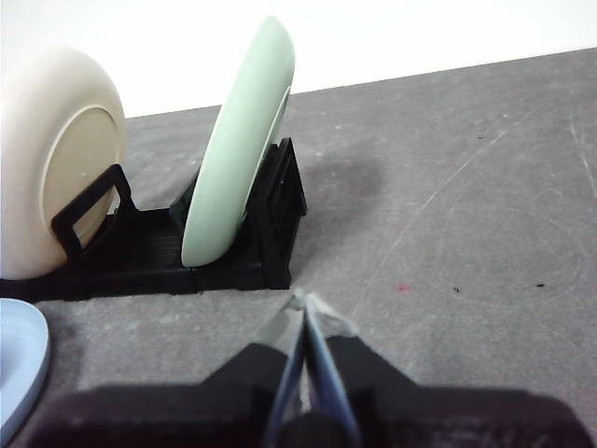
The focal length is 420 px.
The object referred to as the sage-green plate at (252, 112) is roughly 174 millimeters long.
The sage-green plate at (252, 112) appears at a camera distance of 246 millimeters.
